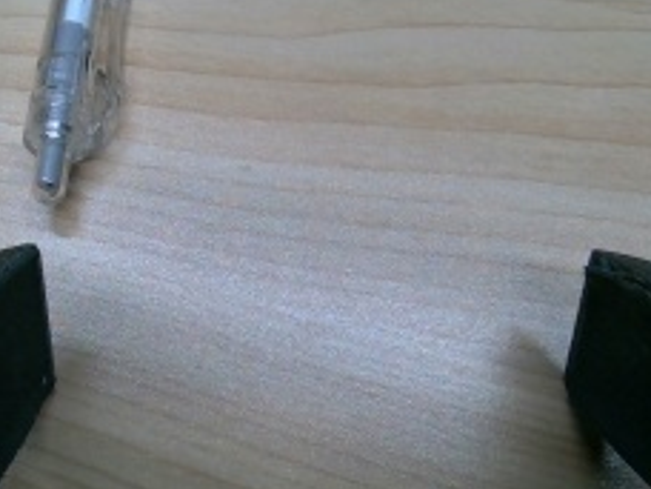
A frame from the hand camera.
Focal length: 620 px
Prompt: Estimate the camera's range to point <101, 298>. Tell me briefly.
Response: In camera coordinates, point <101, 298> has a depth of 10.2cm.

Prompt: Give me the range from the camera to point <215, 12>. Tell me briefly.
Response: Measured from the camera, point <215, 12> is 13.6cm away.

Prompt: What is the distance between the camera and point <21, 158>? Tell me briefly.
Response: Point <21, 158> sits 11.4cm from the camera.

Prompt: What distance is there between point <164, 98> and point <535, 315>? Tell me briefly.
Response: Straight-line distance, point <164, 98> to point <535, 315>: 8.1cm.

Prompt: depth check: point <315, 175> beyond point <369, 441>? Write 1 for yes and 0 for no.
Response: 1

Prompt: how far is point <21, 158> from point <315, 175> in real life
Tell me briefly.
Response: Point <315, 175> and point <21, 158> are 5.6cm apart.

